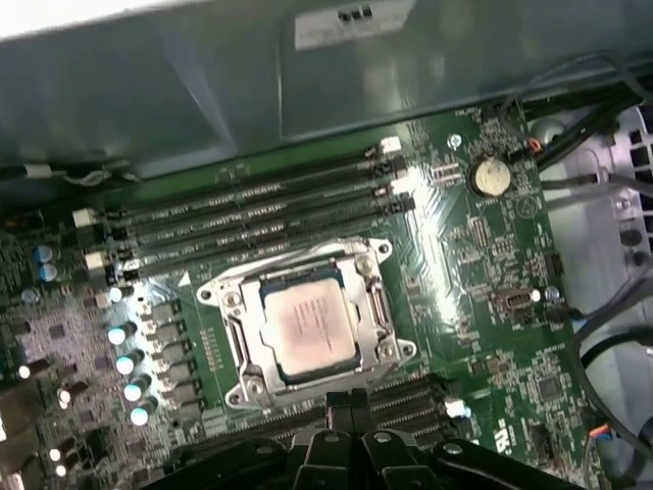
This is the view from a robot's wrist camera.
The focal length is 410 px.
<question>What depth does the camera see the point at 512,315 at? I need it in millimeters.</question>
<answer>223mm from the camera.</answer>
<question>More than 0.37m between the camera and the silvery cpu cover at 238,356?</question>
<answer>No</answer>
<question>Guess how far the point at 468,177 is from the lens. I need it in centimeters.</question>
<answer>Its depth is about 21.9cm.</answer>
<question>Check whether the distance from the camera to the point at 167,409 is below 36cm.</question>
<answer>Yes</answer>
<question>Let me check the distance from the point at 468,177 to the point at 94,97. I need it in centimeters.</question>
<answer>17.9cm or so.</answer>
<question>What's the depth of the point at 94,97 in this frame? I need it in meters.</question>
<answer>Close to 0.108m.</answer>
